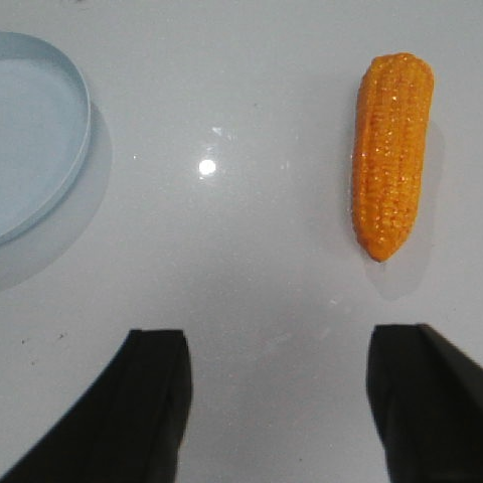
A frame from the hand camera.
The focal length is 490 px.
Question: What does the corn measure across? Report lengths in cm. Round it.
Answer: 4

Question: Which one is farther, camera-wise: the plate or the corn?
Answer: plate

Question: how long the corn in real life
Report lengths in cm. Round it.
Answer: 13

Question: Next, the distance between the plate at (19, 96) and the corn at (394, 95). Report lengths in cm. Round it.
Answer: 28

